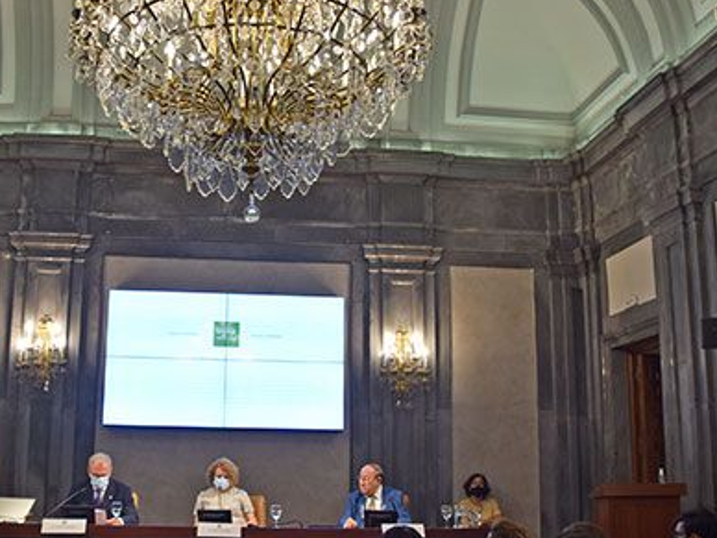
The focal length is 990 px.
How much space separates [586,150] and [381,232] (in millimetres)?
1959

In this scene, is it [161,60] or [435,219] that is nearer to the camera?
[161,60]

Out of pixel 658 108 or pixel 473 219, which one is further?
pixel 473 219

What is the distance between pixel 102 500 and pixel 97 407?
148cm

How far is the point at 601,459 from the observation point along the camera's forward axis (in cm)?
854

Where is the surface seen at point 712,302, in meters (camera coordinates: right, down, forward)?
(2.40, 0.23, 6.86)

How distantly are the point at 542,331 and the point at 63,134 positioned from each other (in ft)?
15.0

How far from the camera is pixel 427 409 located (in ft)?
27.9

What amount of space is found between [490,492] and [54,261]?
4206 millimetres

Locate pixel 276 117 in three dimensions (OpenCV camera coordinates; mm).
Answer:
(-445, -818, 5333)

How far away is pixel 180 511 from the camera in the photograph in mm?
8051

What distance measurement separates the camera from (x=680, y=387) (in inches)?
282

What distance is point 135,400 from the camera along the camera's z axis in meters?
8.07

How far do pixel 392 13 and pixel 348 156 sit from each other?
3.45 metres

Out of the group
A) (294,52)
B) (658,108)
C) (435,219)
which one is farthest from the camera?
(435,219)

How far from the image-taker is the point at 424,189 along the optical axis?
8.95 meters

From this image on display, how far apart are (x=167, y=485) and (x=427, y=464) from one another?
86.6 inches

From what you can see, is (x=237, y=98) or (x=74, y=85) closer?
(x=237, y=98)

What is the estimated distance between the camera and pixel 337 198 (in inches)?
347

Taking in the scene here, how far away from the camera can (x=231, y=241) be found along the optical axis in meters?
8.57

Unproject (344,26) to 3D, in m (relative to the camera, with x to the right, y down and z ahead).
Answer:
(-0.08, -1.34, 5.51)

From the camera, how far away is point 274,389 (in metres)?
8.25

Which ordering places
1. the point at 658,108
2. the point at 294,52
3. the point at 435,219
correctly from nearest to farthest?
the point at 294,52, the point at 658,108, the point at 435,219
